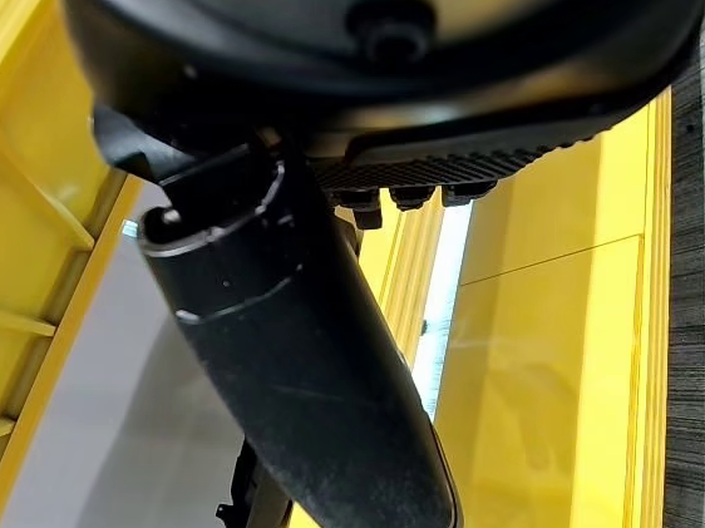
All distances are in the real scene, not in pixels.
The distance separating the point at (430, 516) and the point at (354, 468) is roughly 2.6 cm.
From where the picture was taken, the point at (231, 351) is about 6.3 cm away.
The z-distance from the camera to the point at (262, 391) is 6.6 cm.
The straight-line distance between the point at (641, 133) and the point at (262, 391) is 76.6 cm.
